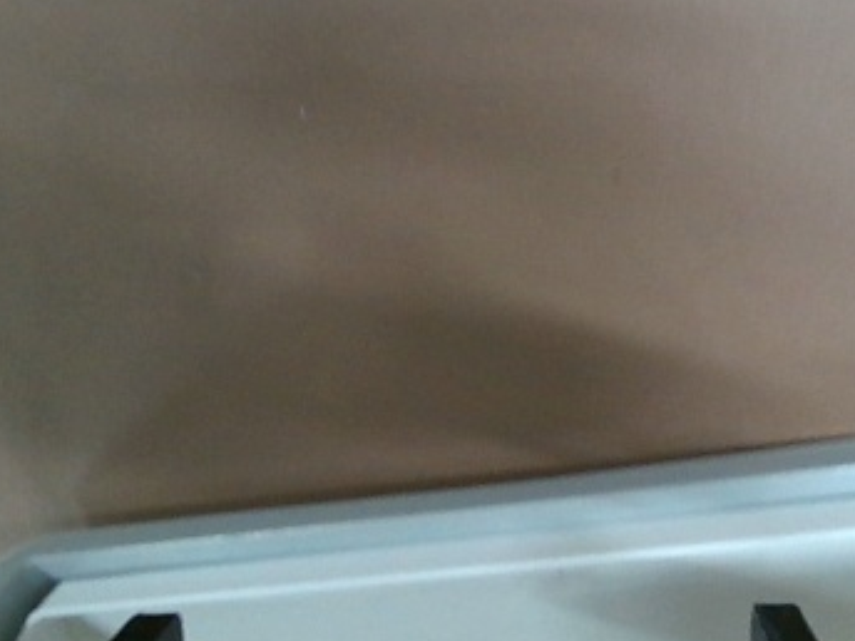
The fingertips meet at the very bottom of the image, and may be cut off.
Could you tell me how far to the left or right the drawer fronts near (x=577, y=604) is from the fingers in inches? Answer in JSON. Use signs: + is right.
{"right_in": 0.8}
Advance the TCP 1.4 inches along its approach direction: would it remain short of the drawer fronts near (x=577, y=604)? Answer in JSON.
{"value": true}
